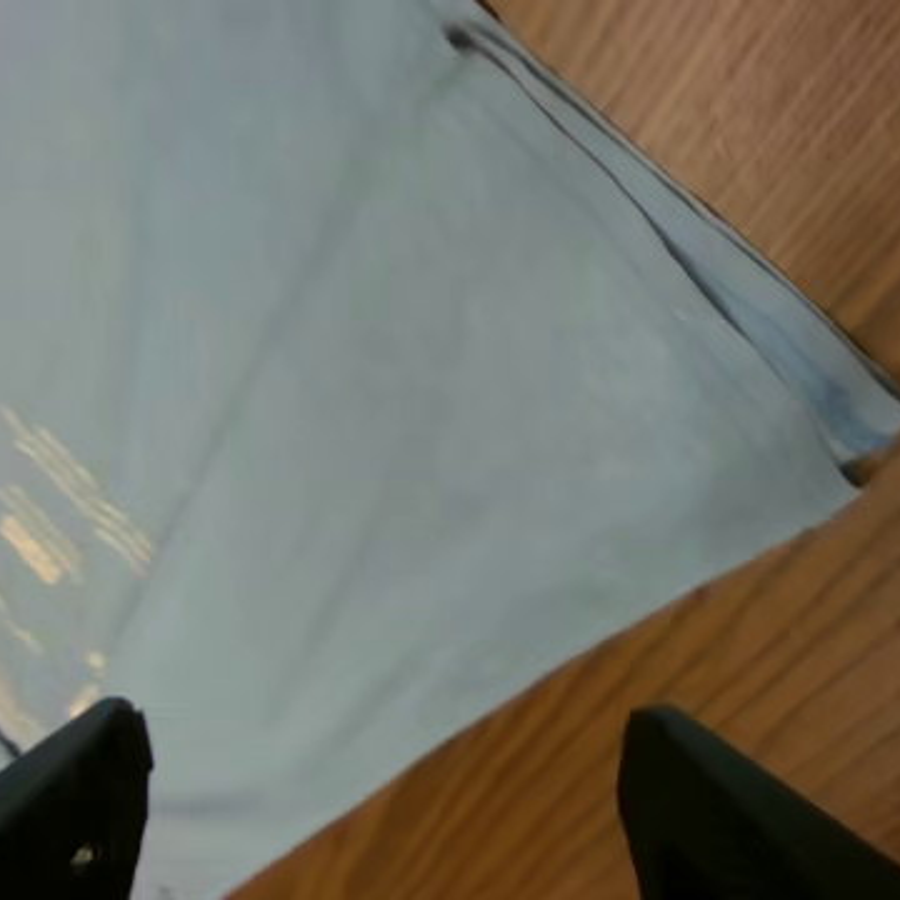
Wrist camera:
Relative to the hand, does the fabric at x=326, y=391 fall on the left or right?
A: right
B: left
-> B
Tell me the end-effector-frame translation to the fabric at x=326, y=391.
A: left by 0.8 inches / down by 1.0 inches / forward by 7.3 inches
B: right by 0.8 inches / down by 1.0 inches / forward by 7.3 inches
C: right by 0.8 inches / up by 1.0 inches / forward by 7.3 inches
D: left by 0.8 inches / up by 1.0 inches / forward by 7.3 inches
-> A
